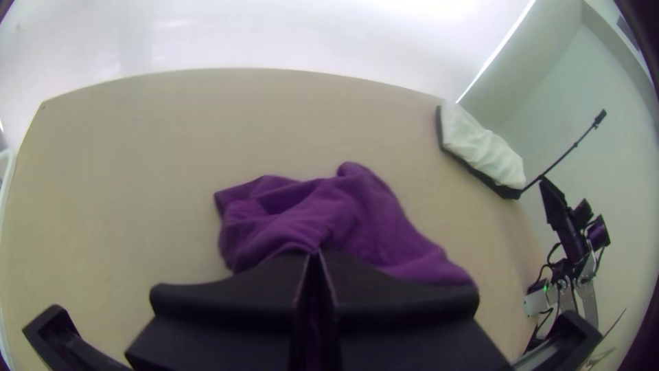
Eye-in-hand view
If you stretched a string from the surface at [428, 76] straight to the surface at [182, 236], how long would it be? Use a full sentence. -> The surface at [428, 76] and the surface at [182, 236] sit about 93.1 cm from each other.
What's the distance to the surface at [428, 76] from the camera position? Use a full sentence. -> From the viewpoint of this photo, the surface at [428, 76] is 75.9 cm away.
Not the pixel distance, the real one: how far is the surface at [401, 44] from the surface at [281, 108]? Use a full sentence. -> Taking depth into account, the surface at [401, 44] and the surface at [281, 108] are 50.8 cm apart.
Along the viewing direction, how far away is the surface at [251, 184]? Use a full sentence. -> The camera's distance to the surface at [251, 184] comes out to 26.1 cm.
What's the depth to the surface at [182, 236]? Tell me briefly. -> The surface at [182, 236] is at a depth of 21.5 cm.
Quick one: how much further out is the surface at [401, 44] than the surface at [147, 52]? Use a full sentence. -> Relative to the surface at [147, 52], the surface at [401, 44] is further back by 23.3 cm.
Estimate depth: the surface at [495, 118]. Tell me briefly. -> The depth at the surface at [495, 118] is 125.4 cm.
